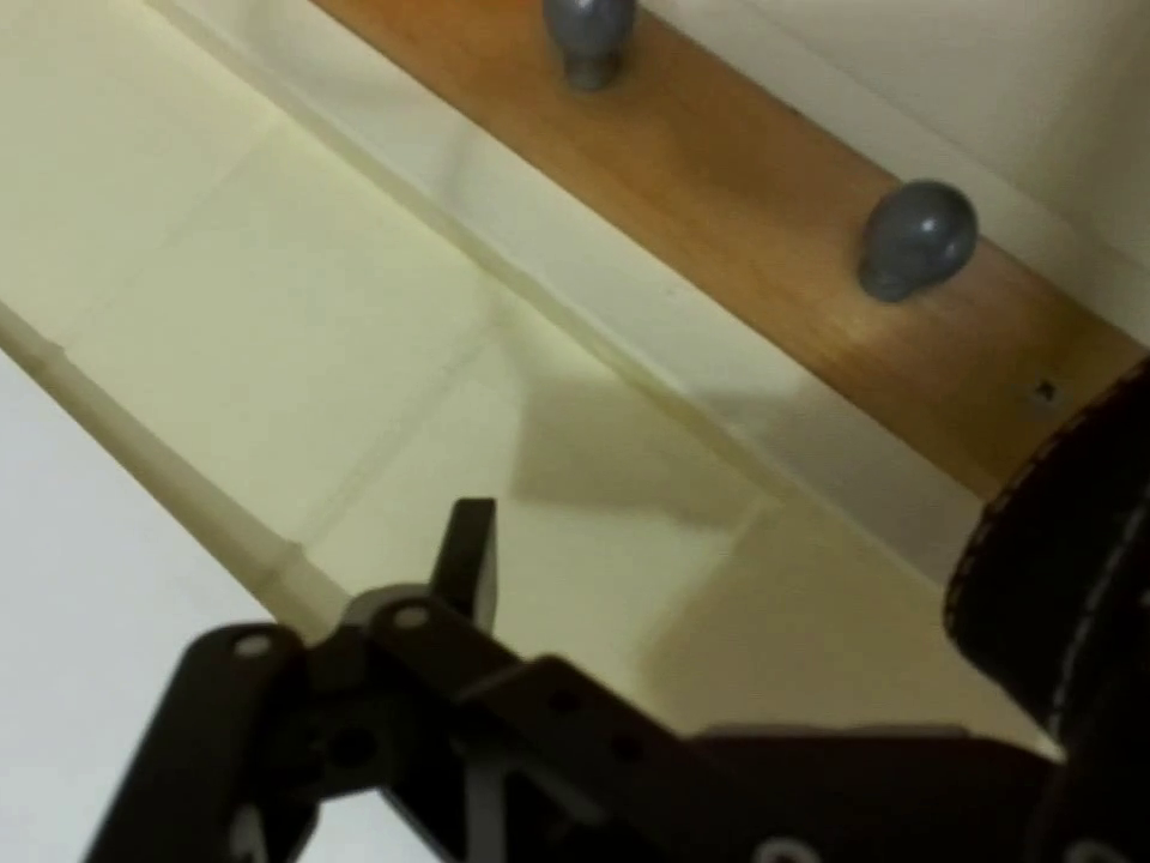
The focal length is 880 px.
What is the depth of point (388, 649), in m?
0.108
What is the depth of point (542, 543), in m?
0.218
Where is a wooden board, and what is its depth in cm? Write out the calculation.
Pixel: (681, 151)
Edges: (668, 263), (781, 103)
Span in the image = sqrt((781 - 668)^2 + (263 - 103)^2) = 196 px
Actual span ≈ 4.4 cm
Distance from the camera = focal length * actual span / span in the image = 880 * 4.4 / 196 = 19.8 cm
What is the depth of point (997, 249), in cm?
18.7
